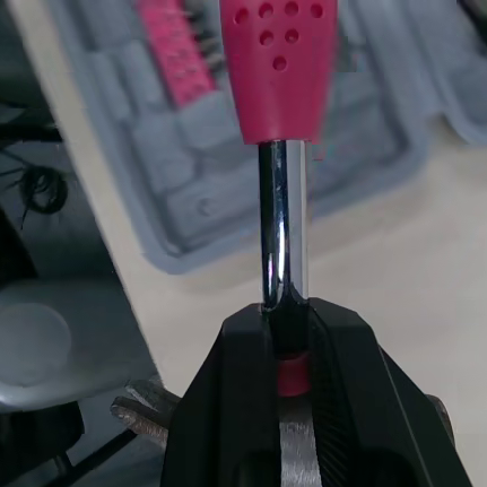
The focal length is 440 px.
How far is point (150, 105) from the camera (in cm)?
18.5
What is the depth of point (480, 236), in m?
0.177
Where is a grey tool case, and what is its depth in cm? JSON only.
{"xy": [183, 164], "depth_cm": 18.6}
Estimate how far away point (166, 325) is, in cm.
20.2
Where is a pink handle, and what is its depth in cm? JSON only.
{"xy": [280, 42], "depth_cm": 8.0}
